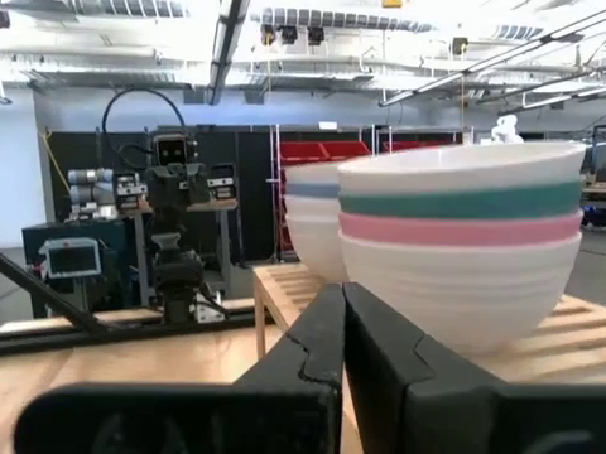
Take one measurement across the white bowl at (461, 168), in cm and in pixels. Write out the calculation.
Actual span ≈ 12.1 cm
Edge pixels: (340, 175), (582, 161)
Apparent span = √((582 − 340)² + (175 − 161)²) = 242 px
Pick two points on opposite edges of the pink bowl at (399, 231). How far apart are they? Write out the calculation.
Actual span ≈ 12.3 cm
Edge pixels: (341, 230), (578, 227)
Apparent span = √((578 − 341)² + (230 − 227)²) = 237 px
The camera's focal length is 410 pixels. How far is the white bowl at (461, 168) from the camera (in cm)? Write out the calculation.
Depth = focal length × actual span ÷ apparent span = 410 × 12.1 ÷ 242 = 20.5 cm
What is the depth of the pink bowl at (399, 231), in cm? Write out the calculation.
Depth = focal length × actual span ÷ apparent span = 410 × 12.3 ÷ 237 = 21.3 cm
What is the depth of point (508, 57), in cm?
486.5
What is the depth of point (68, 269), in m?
2.50
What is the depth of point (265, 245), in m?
4.75
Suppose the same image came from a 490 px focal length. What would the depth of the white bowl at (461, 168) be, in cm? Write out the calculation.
Depth = focal length × actual span ÷ apparent span = 490 × 12.1 ÷ 242 = 24.5 cm
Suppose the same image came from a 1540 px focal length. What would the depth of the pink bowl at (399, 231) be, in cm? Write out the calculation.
Depth = focal length × actual span ÷ apparent span = 1540 × 12.3 ÷ 237 = 79.9 cm
